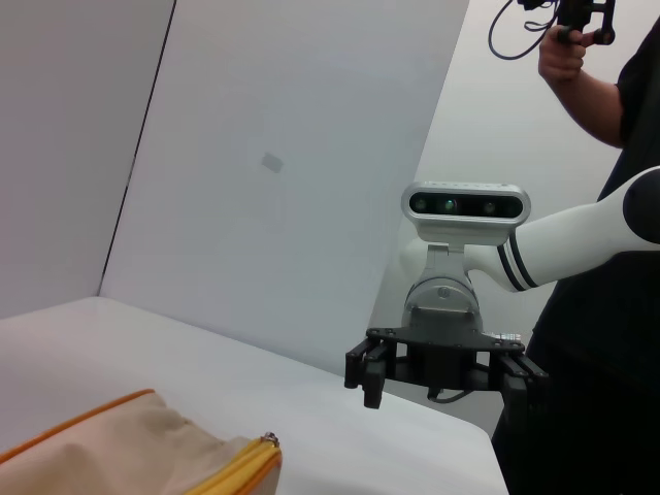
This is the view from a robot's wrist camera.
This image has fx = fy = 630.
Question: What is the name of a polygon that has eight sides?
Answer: An octagon

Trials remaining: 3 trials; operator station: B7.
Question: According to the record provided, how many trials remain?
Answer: There are 3 trials remaining.

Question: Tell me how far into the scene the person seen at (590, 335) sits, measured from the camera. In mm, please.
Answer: As far as I can tell, the person seen at (590, 335) is 862 mm from the camera.

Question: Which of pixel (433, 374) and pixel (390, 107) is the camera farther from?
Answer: In this photo, of pixel (433, 374) and pixel (390, 107), the more distant one is pixel (390, 107).

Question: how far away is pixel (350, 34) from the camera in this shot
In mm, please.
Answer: The distance from the camera to pixel (350, 34) comes out to 866 mm.

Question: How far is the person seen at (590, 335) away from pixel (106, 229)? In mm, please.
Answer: The straight-line distance between the person seen at (590, 335) and pixel (106, 229) is 686 mm.

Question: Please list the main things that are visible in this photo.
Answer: The photo shows a white robot arm with a black gripper and a camera, a beige fabric item with orange trim and a yellow zipper, a white table, pale wall panels and part of a person in dark clothing.

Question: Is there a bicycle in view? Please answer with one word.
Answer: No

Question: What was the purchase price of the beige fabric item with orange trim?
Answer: The price of the item cannot be determined from the photo.

